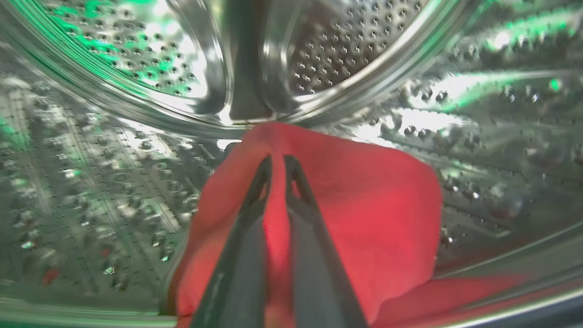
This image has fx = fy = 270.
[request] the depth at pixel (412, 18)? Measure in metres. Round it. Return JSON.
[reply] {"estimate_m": 0.31}
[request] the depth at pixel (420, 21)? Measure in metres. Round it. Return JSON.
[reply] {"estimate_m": 0.31}
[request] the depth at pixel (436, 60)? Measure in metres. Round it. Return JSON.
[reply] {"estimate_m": 0.32}
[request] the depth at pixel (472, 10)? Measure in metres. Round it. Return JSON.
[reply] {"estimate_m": 0.29}
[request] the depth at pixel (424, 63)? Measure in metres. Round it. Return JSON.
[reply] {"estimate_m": 0.33}
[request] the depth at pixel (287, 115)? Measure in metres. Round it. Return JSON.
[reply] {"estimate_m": 0.40}
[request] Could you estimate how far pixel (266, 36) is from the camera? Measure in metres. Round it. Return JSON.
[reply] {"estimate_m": 0.32}
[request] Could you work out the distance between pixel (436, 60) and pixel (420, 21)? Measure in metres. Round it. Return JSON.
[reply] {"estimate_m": 0.05}
